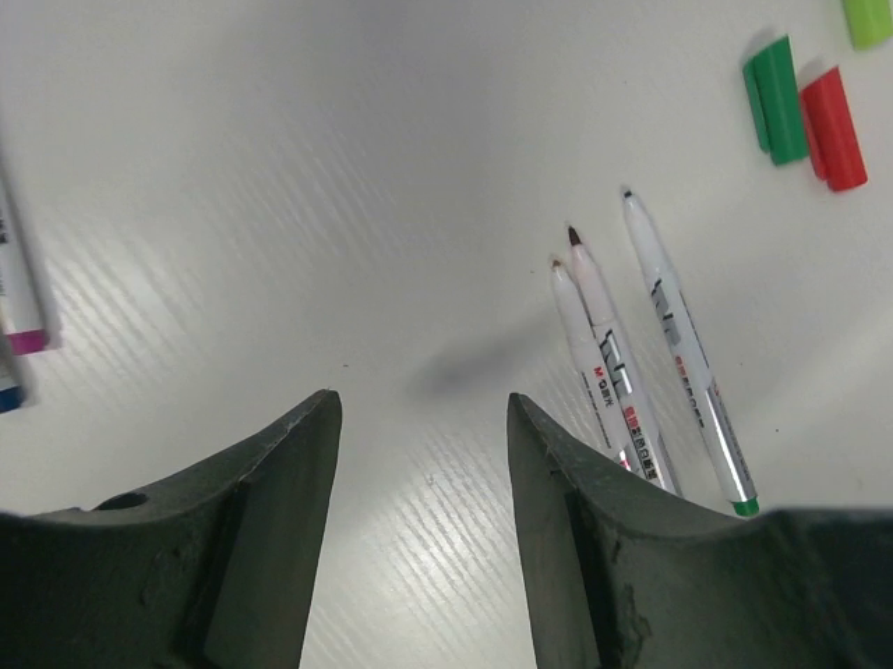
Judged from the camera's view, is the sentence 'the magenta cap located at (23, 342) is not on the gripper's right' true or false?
true
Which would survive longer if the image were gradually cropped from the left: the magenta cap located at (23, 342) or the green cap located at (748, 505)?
the green cap
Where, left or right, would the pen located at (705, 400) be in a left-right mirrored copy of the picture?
left
